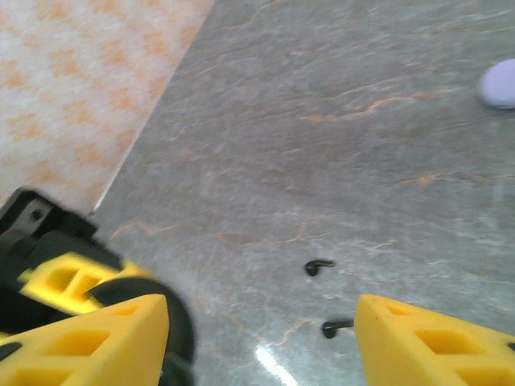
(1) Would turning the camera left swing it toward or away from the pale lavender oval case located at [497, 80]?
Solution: away from
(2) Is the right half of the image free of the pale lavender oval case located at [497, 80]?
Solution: no
